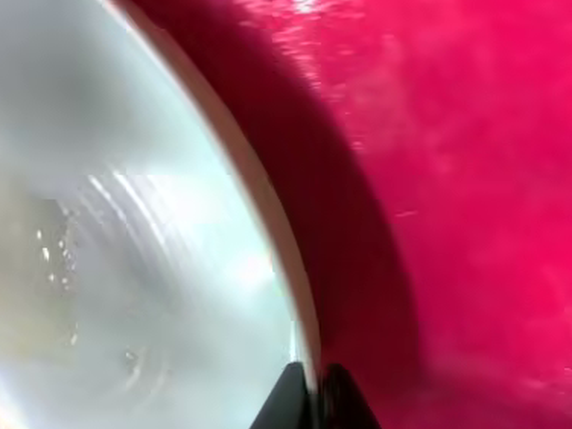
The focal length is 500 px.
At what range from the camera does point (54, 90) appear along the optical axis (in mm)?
119

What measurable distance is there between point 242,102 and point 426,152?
0.124 feet

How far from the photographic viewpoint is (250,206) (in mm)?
103

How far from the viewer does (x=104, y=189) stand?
12.2cm

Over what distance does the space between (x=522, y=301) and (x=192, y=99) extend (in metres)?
0.074

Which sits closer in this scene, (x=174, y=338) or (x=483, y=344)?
(x=483, y=344)

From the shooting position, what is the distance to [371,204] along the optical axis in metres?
0.094

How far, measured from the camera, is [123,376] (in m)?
0.139

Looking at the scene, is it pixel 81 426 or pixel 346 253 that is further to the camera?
pixel 81 426

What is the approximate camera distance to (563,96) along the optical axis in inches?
2.87

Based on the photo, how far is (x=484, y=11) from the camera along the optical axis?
0.074 metres

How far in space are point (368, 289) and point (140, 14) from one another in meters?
0.074

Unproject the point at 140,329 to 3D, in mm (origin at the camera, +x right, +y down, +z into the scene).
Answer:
(-37, 30, 130)

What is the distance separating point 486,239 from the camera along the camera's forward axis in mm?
86

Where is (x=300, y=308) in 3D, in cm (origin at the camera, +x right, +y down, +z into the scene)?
(0.3, 1.9, 10.4)

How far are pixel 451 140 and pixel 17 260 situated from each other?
122mm

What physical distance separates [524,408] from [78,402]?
4.81 inches

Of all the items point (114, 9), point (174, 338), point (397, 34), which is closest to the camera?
point (397, 34)

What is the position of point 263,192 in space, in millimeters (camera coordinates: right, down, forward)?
(-4, -5, 103)

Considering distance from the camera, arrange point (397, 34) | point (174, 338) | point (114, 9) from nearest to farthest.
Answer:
point (397, 34), point (114, 9), point (174, 338)

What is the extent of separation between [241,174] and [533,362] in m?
0.067

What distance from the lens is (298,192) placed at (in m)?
0.100

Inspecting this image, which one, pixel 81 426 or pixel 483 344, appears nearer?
pixel 483 344
